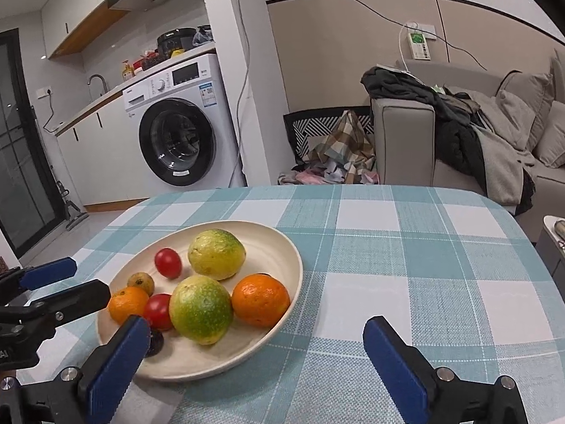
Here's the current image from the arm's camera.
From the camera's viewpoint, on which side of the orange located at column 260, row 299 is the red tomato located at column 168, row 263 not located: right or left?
right
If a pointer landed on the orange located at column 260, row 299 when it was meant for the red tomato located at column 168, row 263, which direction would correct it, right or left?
left
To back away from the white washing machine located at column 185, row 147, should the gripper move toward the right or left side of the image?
right
